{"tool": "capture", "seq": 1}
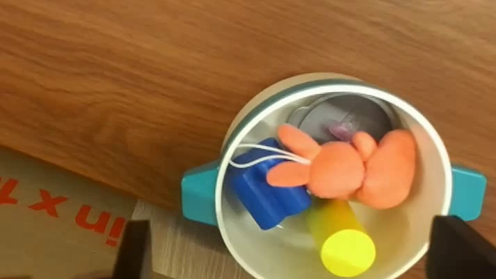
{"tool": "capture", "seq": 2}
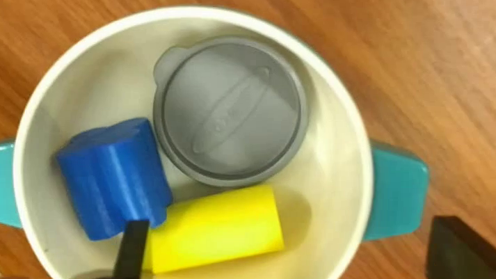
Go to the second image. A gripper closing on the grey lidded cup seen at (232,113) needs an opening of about 7 cm.
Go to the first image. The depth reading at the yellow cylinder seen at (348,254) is 28 cm.
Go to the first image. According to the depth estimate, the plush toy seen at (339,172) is 29 cm from the camera.
